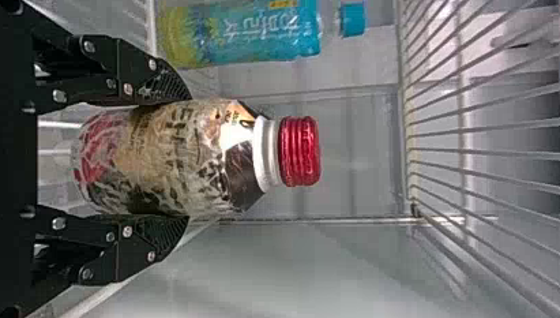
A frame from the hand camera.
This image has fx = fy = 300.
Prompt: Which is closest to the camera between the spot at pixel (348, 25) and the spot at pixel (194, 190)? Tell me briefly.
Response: The spot at pixel (194, 190), by the look of it.

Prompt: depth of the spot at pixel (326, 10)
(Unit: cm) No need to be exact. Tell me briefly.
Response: The spot at pixel (326, 10) sits about 28 cm away.

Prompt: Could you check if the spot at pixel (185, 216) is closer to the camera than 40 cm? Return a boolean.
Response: true

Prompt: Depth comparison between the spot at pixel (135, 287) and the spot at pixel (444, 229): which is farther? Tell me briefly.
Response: Farther: the spot at pixel (444, 229)

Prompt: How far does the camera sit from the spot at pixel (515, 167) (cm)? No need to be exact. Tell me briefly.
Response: Estimated at 40 cm.

